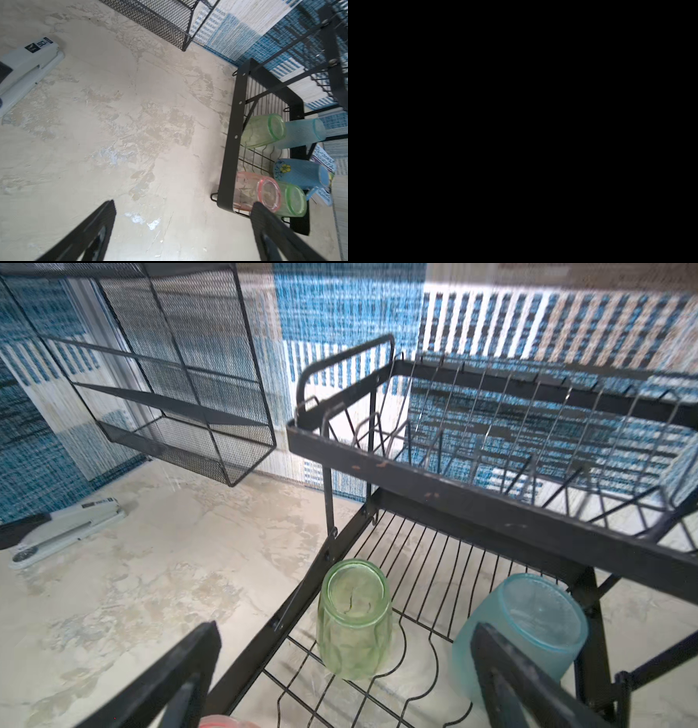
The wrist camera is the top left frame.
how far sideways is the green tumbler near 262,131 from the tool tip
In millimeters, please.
Best guess: 191 mm right.
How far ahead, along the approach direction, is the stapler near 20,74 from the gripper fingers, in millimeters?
173 mm along the approach axis.
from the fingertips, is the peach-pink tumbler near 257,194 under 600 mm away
yes
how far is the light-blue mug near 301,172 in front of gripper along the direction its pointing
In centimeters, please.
Looks like 23.3 cm.
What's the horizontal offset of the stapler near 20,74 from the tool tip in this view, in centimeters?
Should be 25.3 cm left.
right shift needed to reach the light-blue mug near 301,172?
yes
